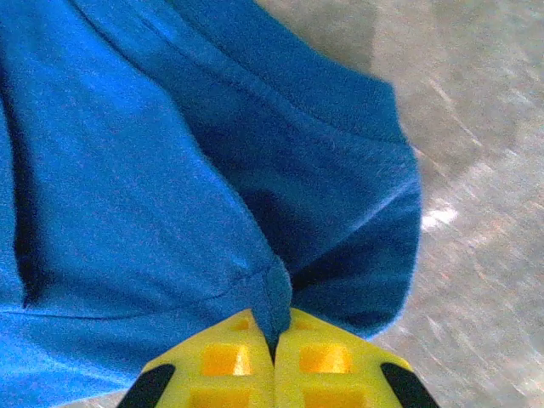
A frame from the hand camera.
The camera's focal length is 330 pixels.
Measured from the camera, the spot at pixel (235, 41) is 0.101 m away.
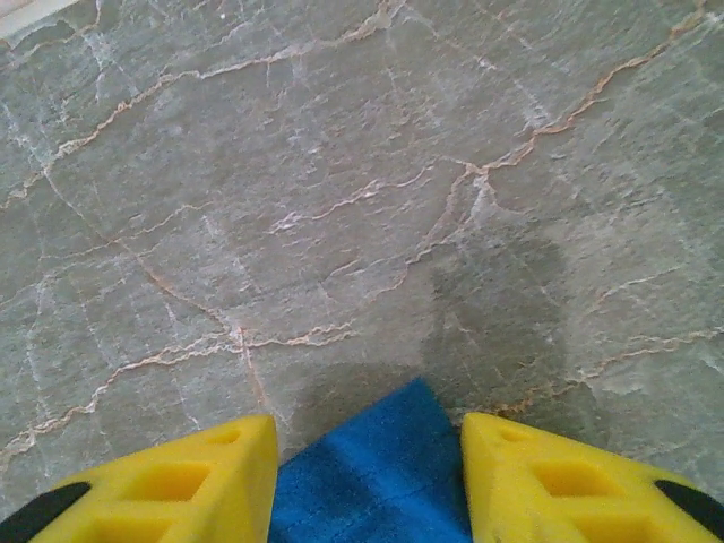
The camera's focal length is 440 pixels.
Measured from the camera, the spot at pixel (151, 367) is 0.116 m away.
